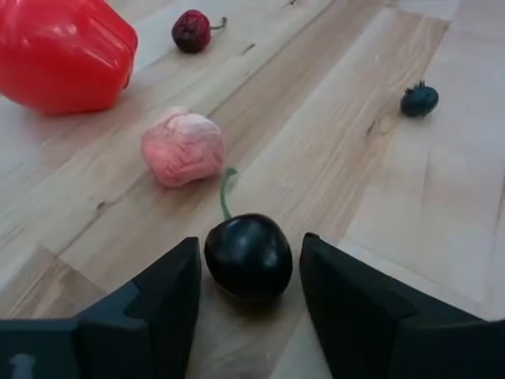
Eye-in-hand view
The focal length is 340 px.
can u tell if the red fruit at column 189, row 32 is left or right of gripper left
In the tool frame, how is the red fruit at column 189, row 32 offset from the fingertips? 2.5cm left, 7.5cm up and 11.6cm forward
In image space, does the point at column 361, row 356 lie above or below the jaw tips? below
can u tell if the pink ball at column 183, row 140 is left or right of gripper left
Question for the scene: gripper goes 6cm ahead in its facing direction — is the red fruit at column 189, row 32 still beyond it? yes
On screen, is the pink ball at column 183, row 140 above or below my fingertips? above
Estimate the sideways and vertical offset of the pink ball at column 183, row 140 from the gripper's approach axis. 2.2cm left and 3.2cm up
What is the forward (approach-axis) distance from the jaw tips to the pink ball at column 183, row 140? 2.2cm
